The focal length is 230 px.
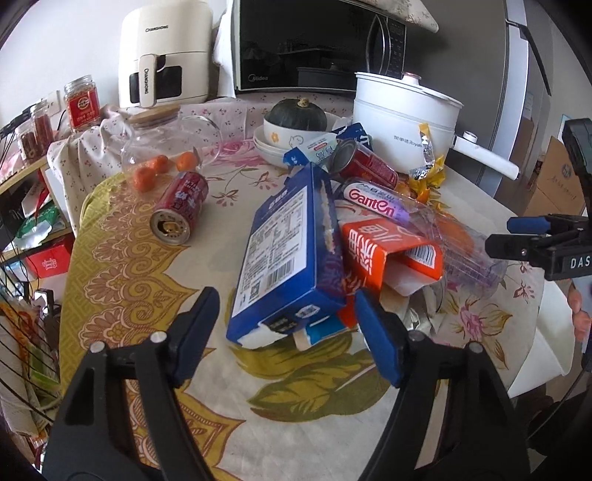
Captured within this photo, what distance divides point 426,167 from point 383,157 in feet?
0.278

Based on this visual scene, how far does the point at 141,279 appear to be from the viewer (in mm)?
191

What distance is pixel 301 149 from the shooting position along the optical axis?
0.875 ft

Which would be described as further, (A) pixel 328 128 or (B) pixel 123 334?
(A) pixel 328 128

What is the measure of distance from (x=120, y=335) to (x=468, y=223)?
1.549ft

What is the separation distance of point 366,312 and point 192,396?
0.425 feet

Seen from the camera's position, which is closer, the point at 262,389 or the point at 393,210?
the point at 262,389

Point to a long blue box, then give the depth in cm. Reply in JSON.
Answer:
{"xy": [281, 252], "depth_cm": 14.4}

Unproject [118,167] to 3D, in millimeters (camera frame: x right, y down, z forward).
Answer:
(-359, -140, 375)

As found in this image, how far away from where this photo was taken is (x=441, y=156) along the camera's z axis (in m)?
0.316

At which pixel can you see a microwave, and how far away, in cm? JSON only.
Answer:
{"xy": [307, 44], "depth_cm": 35.6}

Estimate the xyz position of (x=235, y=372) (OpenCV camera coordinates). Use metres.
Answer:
(-0.036, 0.099, 0.136)

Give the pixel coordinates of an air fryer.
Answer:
[167, 52]

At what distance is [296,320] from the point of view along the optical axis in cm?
11.6

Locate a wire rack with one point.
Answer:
(22, 326)

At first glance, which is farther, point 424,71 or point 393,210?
point 424,71

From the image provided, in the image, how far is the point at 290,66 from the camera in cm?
38.1

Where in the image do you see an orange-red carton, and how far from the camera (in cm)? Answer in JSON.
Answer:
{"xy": [381, 252], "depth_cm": 11.2}

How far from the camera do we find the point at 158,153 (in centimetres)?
28.2

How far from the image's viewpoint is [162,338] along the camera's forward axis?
0.064m

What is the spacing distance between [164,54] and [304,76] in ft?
1.028

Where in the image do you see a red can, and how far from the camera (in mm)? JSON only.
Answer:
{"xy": [181, 207], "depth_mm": 212}

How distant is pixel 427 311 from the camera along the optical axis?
138 millimetres
